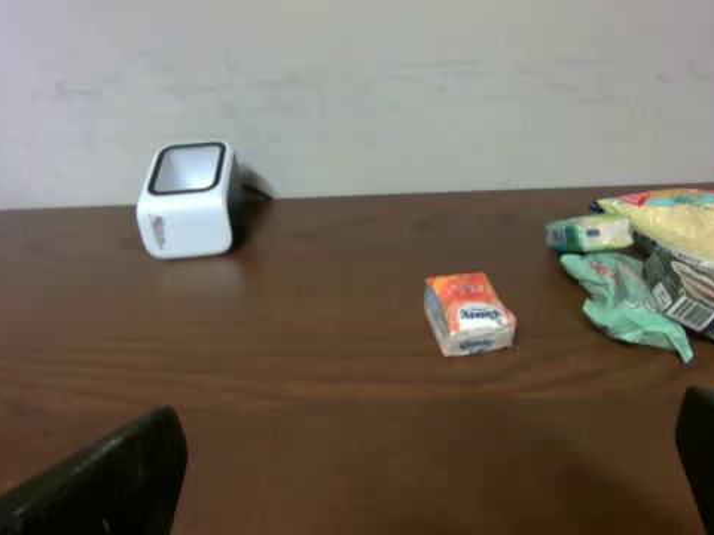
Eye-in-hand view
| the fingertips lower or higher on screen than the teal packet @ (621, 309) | lower |
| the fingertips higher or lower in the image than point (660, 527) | higher |
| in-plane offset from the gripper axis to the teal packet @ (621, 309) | 15.1 cm right / 11.1 cm down |
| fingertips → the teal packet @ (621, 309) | 31.0 cm |
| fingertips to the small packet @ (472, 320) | 26.0 cm |
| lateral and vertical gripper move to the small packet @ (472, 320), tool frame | 3.7 cm right / 11.1 cm down |
